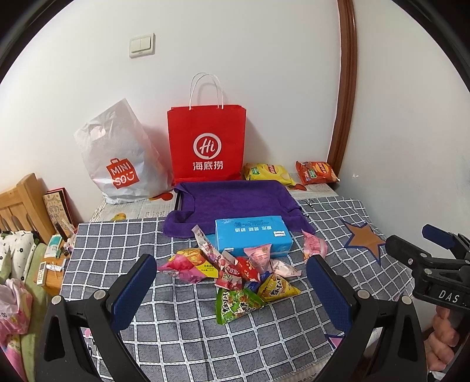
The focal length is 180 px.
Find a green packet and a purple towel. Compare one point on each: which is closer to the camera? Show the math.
Green packet: at (236, 306), depth ≈ 25.5 cm
Purple towel: at (232, 200), depth ≈ 55.2 cm
Depths: 25.5 < 55.2
Answer: green packet
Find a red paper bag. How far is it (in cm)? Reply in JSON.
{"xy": [207, 144], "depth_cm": 51.9}
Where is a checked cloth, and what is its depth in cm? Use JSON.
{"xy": [182, 338], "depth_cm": 22.4}
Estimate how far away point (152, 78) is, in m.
0.44
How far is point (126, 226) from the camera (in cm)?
42.0
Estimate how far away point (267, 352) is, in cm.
21.5
